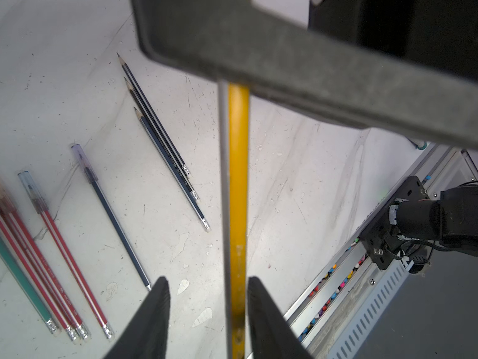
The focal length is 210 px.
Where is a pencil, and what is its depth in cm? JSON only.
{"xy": [24, 175], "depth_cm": 23.3}
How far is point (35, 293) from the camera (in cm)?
22.2
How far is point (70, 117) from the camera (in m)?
0.258
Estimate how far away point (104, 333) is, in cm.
23.6
